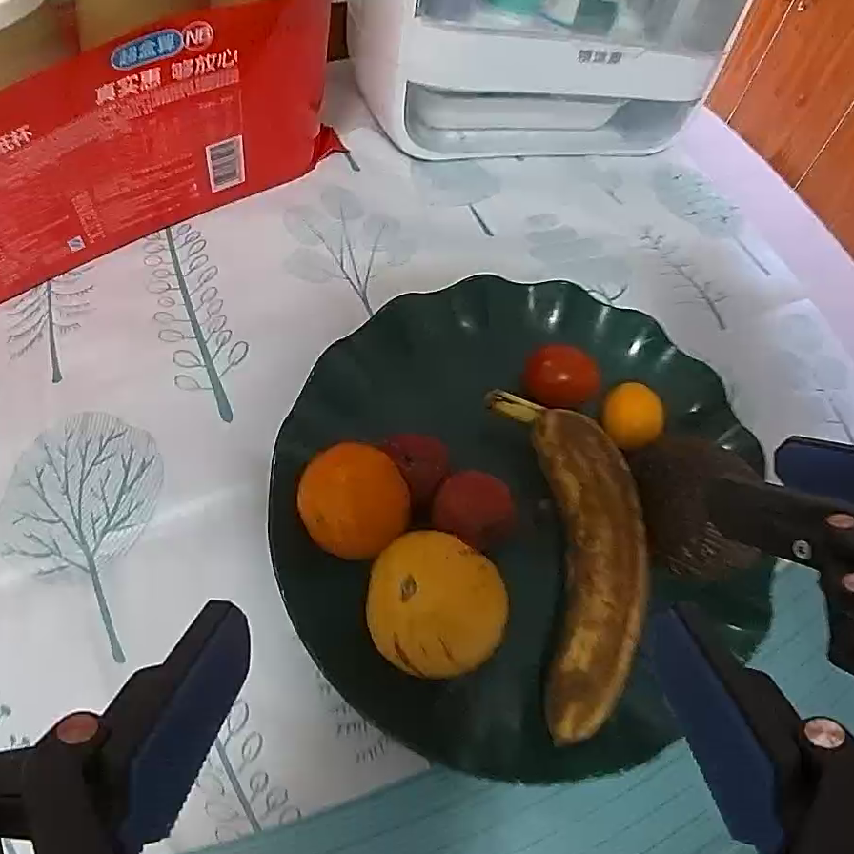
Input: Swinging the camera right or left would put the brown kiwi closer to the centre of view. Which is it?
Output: Right
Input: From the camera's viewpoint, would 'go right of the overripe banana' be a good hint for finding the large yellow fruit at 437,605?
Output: No
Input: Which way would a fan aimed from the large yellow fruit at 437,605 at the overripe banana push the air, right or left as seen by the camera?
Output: Right
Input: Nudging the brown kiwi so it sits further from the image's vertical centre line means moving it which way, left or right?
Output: Right
